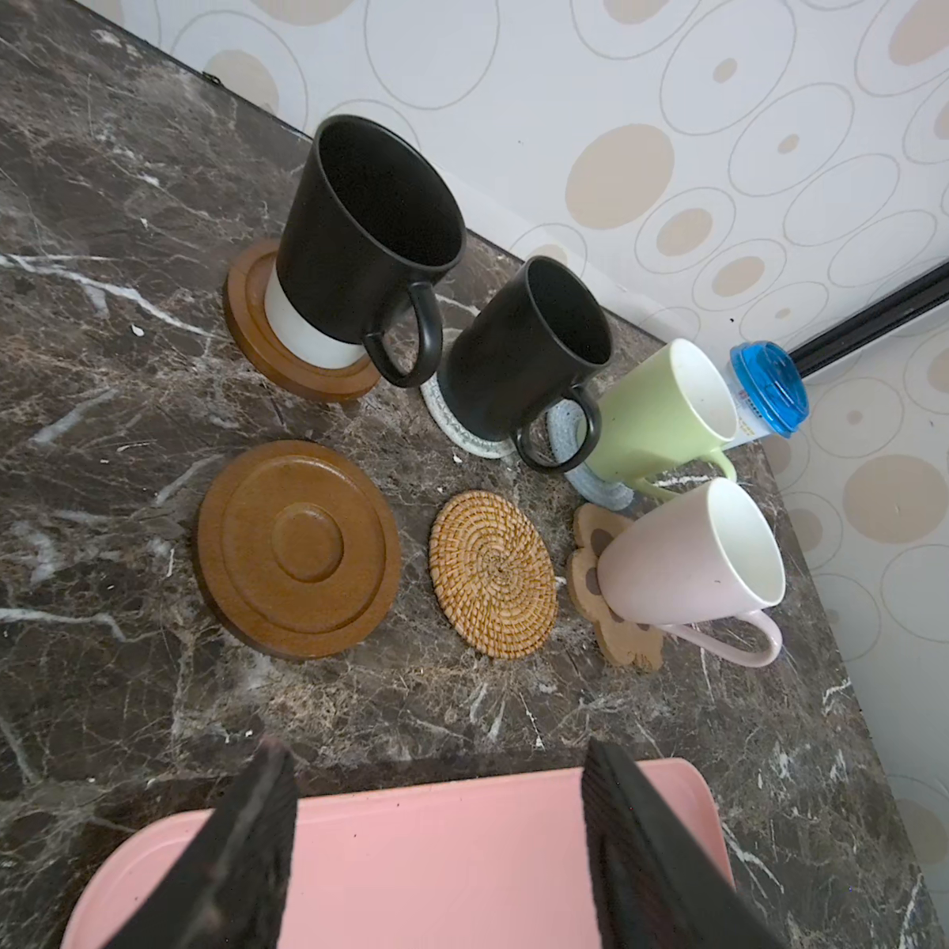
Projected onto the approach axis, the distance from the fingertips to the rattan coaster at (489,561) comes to 229 millimeters.
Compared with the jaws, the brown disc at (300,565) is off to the left.
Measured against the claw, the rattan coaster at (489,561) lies right.
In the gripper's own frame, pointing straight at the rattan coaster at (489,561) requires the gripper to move down.
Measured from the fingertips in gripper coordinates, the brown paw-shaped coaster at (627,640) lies 145 millimeters right, 195 millimeters down and 242 millimeters forward.
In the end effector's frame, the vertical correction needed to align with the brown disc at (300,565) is 74 millimeters down.
